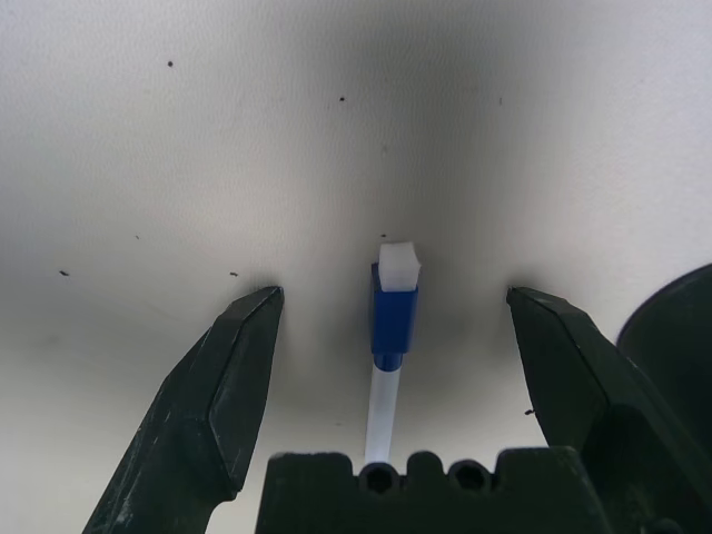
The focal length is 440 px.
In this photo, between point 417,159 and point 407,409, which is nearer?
point 417,159

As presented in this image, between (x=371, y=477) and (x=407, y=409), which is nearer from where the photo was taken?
(x=371, y=477)

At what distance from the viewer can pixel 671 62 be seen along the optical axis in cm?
8.7

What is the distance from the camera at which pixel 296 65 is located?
8.6cm

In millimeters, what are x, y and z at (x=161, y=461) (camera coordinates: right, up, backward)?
(-30, -30, -68)

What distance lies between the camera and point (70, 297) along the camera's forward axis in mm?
122

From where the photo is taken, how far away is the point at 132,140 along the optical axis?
9.5 centimetres

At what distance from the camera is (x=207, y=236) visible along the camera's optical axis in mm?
110

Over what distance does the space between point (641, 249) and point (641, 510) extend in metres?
0.070

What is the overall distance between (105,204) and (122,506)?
0.232ft

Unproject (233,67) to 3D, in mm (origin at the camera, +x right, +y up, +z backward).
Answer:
(-23, 40, -86)

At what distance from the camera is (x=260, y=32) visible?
8.2 centimetres

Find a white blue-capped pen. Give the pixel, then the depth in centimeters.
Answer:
[392,335], 12.2 centimeters

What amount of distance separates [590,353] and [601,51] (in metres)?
0.060

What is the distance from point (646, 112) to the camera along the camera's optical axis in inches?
3.67

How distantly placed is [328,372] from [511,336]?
2.33 inches

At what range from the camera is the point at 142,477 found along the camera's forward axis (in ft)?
0.212

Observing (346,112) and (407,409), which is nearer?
(346,112)
